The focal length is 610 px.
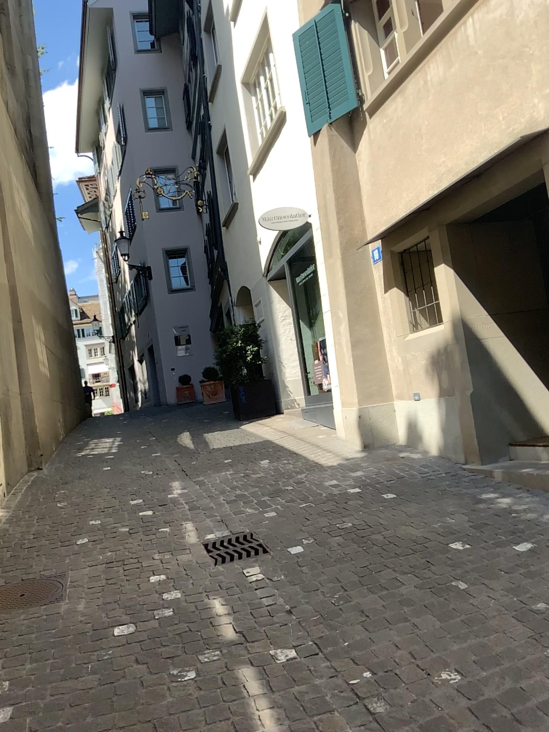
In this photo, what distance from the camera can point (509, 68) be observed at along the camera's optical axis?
4359 mm

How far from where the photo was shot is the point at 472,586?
121 inches

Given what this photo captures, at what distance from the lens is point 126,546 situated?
4262mm

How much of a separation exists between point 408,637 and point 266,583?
99cm

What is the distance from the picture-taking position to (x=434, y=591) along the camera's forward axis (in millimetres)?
3061

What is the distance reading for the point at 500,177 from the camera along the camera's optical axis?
4539 millimetres

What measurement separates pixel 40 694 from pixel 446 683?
1.63m

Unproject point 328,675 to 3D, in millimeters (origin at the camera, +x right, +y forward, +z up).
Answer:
(217, 2486, -1267)

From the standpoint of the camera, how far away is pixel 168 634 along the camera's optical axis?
290 centimetres

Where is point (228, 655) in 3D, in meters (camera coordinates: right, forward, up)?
(-0.21, 2.69, -1.28)

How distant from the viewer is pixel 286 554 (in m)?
3.82

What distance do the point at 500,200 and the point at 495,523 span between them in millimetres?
2501

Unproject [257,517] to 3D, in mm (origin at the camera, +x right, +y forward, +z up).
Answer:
(-138, 4621, -1164)

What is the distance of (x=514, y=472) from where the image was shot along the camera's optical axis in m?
4.84

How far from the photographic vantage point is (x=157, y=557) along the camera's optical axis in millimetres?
3980

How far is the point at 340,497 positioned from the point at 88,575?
6.53 ft
